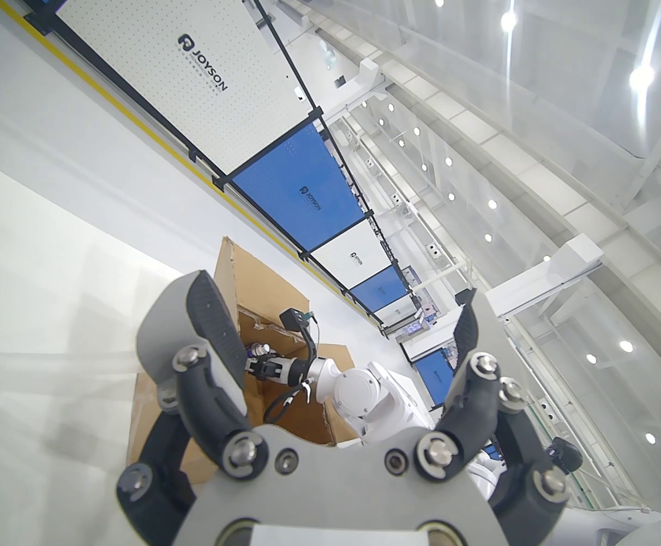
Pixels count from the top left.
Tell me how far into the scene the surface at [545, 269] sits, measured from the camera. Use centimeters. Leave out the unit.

477.5

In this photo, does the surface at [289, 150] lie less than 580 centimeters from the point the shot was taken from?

Yes.

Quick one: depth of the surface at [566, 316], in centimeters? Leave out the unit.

558.4

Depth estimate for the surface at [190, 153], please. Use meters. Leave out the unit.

2.237

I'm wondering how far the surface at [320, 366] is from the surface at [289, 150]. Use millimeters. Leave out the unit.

2470

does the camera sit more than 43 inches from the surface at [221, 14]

Yes.

